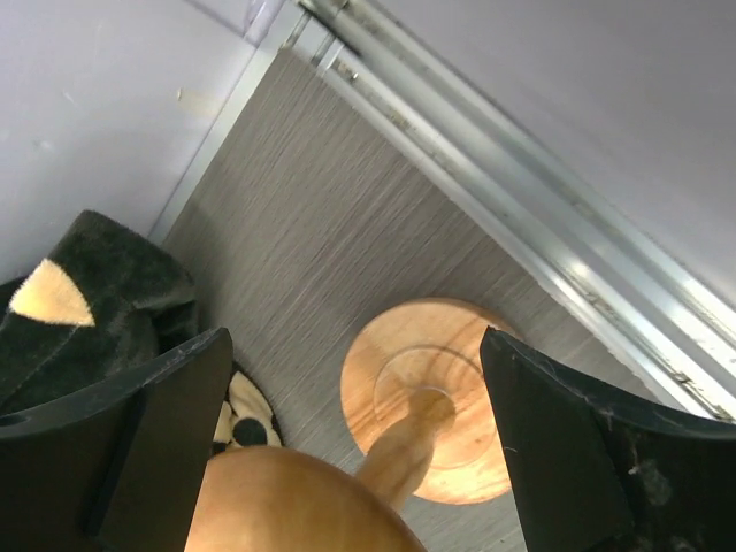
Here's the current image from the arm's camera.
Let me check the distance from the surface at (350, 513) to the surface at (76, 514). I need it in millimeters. 91 mm
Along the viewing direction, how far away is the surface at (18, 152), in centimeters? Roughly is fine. 31 cm
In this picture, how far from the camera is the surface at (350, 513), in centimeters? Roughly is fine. 14 cm
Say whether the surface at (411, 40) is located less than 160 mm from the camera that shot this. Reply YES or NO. NO
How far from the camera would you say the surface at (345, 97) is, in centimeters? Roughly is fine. 35 cm
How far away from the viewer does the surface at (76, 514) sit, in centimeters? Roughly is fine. 7 cm
